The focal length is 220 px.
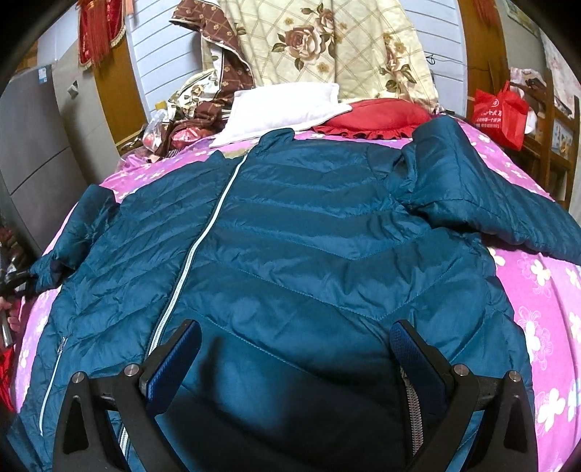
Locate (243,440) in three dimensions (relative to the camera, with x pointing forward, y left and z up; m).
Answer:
(0.087, 0.026, -0.096)

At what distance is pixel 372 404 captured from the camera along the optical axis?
9.7 centimetres

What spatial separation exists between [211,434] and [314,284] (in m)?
0.119

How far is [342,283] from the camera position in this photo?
15.2cm

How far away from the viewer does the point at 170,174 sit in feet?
1.210

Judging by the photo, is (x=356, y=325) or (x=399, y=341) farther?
(x=356, y=325)

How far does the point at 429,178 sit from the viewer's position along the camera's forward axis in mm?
196

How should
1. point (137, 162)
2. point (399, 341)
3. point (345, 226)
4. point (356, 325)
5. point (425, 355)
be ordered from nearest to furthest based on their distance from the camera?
point (425, 355) < point (399, 341) < point (356, 325) < point (345, 226) < point (137, 162)

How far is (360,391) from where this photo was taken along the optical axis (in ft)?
0.338

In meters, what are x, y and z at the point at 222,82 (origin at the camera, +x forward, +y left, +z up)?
(0.692, 0.294, 0.733)

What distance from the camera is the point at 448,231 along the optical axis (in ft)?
0.574

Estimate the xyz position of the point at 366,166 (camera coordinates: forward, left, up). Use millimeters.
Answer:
(293, -106, 132)

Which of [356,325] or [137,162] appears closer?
[356,325]

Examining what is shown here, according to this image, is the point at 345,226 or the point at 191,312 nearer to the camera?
the point at 191,312

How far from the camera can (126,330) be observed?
0.145m

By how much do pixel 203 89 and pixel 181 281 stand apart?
37.33 inches

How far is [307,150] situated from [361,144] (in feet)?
0.327

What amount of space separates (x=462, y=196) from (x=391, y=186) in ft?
0.307

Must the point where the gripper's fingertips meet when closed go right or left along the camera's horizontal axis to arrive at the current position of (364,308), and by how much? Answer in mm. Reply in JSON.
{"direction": "right", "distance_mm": 45}

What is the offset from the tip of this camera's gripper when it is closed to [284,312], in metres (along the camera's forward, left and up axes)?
(0.012, 0.006, 0.002)

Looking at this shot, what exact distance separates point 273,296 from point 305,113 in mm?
597

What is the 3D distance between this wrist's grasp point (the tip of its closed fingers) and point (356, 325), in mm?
38

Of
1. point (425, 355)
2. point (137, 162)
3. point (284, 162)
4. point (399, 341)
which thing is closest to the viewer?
point (425, 355)

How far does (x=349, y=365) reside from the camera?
0.113 meters

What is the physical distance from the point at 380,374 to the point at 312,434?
0.166 ft

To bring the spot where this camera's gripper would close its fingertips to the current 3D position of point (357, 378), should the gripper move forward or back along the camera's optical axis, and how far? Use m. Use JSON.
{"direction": "back", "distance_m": 0.021}

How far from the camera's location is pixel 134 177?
0.598m
